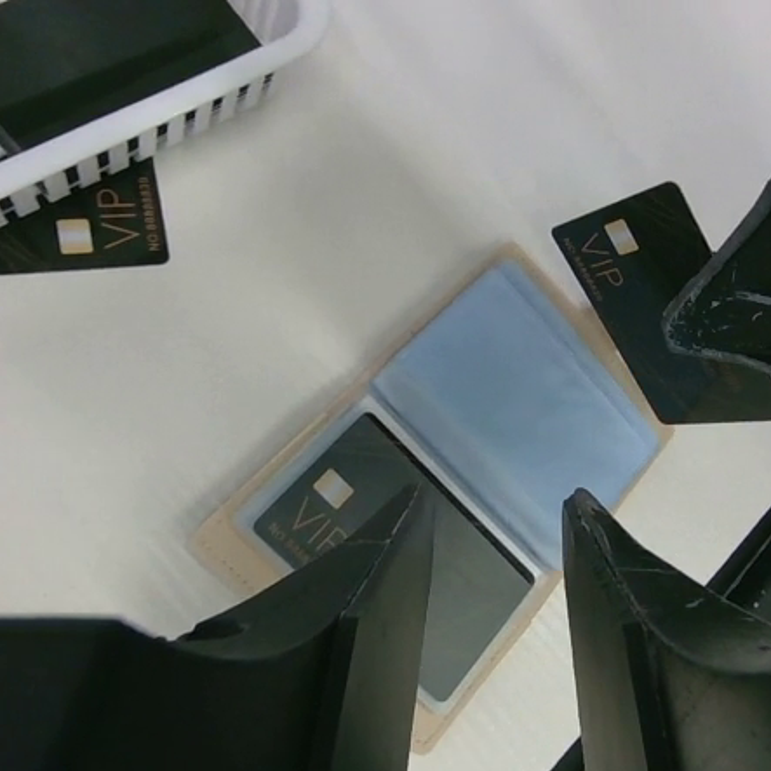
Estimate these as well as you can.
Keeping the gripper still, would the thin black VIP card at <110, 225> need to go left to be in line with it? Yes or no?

no

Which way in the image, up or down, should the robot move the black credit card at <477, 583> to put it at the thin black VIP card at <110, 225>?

up

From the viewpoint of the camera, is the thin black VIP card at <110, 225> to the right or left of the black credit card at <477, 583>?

left

